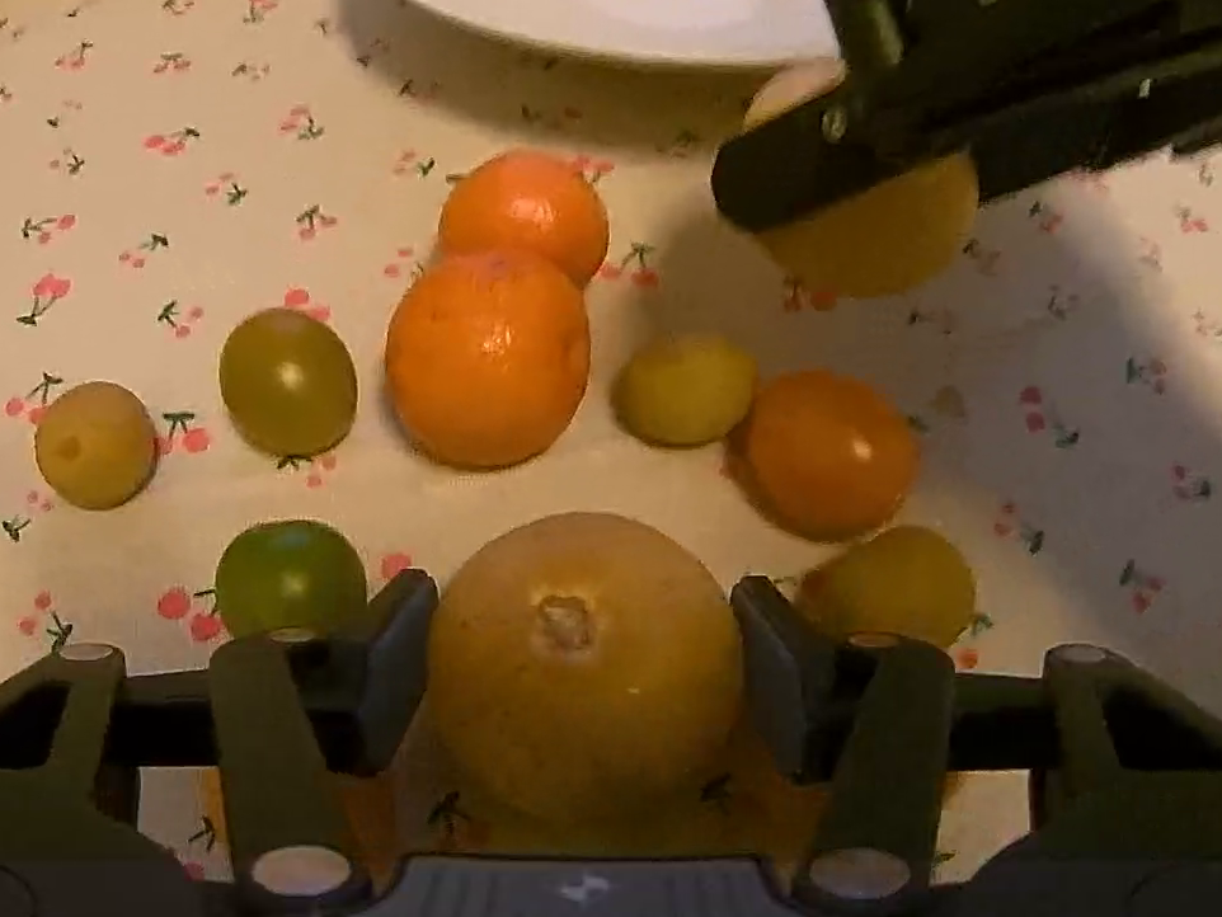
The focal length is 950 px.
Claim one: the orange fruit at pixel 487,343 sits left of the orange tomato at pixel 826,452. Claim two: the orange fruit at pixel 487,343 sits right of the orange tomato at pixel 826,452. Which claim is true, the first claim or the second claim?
The first claim.
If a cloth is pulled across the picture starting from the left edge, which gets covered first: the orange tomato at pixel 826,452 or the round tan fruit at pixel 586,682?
The round tan fruit.
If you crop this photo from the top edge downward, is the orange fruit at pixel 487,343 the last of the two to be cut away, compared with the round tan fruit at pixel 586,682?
No.
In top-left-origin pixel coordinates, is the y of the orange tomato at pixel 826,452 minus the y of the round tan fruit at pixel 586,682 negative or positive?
Negative.
